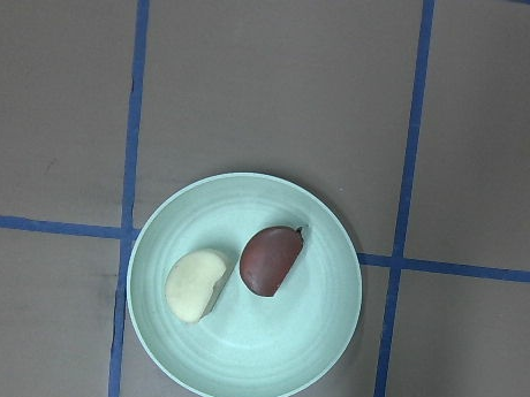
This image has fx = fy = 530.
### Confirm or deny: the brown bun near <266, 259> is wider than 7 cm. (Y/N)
N

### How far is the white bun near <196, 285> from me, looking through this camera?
43.7 cm

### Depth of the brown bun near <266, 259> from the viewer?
43.6 cm

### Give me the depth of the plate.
48.2 cm

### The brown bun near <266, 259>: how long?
6.0 cm

